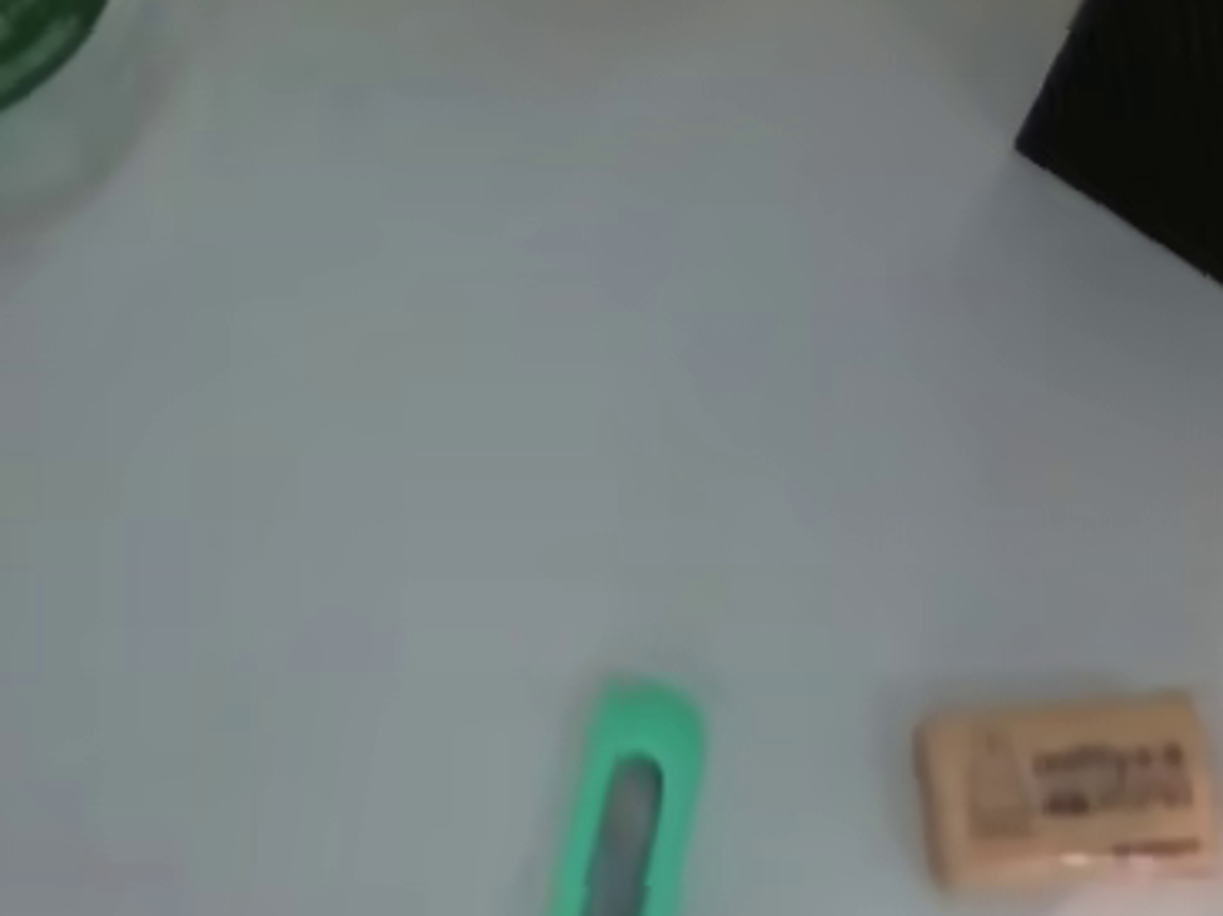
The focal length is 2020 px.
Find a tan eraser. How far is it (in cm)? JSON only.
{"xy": [1054, 793], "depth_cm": 24.4}
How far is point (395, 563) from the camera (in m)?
0.27
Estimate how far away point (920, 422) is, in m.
0.27
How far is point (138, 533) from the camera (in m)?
0.27
